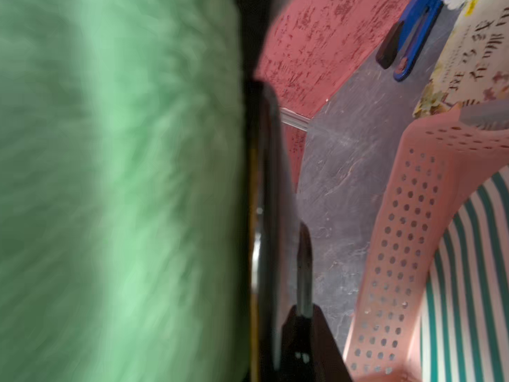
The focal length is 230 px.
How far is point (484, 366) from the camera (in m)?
0.18
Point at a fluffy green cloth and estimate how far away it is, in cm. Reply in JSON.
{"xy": [116, 38], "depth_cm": 4.6}
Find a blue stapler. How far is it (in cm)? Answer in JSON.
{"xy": [416, 21], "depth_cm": 39.5}
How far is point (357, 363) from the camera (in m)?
0.26
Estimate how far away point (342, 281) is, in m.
0.44
